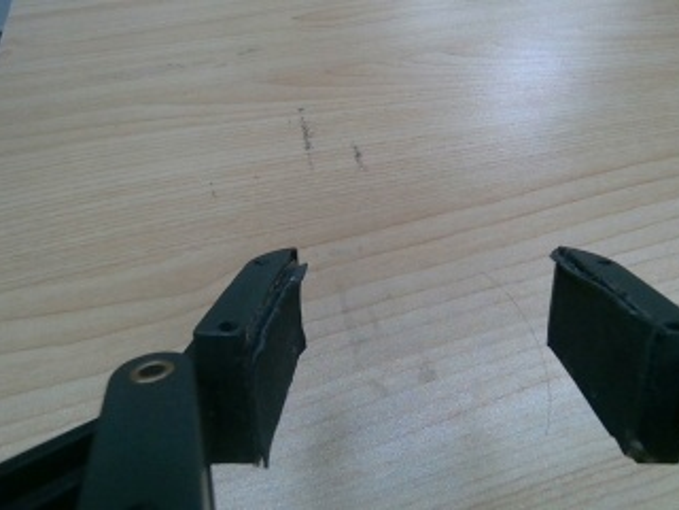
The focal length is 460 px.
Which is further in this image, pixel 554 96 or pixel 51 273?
pixel 554 96

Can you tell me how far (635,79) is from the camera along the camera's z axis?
222 mm

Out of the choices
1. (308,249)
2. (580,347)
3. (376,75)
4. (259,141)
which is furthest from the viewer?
(376,75)

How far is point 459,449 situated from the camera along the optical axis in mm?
135

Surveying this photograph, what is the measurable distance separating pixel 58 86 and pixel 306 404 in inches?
8.38

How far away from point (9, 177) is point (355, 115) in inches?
6.10

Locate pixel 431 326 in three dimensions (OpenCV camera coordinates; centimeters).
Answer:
(3.2, 2.5, 15.8)

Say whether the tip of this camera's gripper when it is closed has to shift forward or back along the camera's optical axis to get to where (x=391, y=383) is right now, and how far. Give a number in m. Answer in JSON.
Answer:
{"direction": "forward", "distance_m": 0.036}

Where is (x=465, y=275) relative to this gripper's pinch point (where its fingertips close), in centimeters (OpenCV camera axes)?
(2.8, 0.0, 5.5)

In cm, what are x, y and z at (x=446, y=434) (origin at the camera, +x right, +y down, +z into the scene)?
(3.3, 5.5, 13.7)

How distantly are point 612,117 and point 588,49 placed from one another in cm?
5.5

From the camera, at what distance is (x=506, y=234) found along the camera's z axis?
0.577 ft

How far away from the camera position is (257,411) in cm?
7.6

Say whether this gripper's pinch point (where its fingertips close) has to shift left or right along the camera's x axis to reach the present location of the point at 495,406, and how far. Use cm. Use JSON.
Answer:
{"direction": "right", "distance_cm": 3.0}

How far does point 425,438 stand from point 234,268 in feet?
0.300

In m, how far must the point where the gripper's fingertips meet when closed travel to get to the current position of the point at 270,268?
0.038

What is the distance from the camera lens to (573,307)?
0.088 meters

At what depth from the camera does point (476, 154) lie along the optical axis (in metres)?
0.201

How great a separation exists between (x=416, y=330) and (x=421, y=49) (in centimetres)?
16.4

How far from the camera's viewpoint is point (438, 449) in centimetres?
13.5

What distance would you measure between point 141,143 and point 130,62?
66 mm

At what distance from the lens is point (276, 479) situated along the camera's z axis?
0.135 metres

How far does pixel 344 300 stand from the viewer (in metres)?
0.166

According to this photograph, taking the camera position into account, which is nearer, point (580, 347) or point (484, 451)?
point (580, 347)

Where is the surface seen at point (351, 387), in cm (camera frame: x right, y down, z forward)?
(0.4, 4.3, 14.8)

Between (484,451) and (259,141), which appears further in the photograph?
(259,141)

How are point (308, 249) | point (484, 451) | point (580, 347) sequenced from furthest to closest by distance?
point (308, 249), point (484, 451), point (580, 347)
